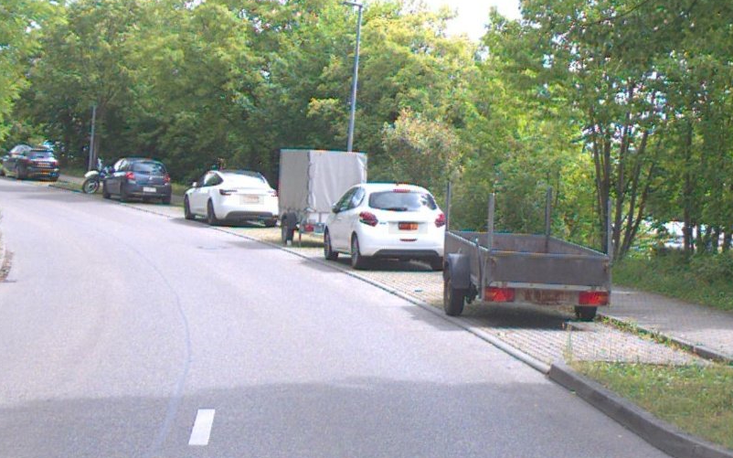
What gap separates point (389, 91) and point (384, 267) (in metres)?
16.3

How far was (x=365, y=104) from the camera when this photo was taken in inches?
1801

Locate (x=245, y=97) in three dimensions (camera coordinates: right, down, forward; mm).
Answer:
(-3956, -4140, 48972)

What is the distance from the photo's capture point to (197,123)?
215 ft

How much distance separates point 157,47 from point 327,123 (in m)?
8.98

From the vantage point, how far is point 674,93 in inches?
967

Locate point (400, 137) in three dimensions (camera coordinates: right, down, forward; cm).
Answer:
(92, -233, 3962)

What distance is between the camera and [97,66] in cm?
6043

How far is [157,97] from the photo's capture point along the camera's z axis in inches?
2276

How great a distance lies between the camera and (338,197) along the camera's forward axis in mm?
32436

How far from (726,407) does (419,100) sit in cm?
3202

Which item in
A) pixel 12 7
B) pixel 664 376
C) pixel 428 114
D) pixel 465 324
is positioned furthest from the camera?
pixel 428 114

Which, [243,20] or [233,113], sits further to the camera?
[233,113]

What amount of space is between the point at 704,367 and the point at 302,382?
351 cm

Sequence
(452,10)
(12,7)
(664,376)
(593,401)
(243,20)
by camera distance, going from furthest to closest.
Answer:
(243,20) → (452,10) → (12,7) → (664,376) → (593,401)

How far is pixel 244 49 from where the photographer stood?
5123 cm

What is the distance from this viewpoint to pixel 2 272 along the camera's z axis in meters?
24.3

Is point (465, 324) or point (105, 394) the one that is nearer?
point (105, 394)

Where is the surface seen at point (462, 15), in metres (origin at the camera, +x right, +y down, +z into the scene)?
(3.05, -6.46, 46.59)

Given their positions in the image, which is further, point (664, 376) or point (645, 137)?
point (645, 137)

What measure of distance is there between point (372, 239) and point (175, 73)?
30.6m

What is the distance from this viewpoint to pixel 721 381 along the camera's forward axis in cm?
1176

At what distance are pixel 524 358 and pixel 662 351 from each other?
5.63ft
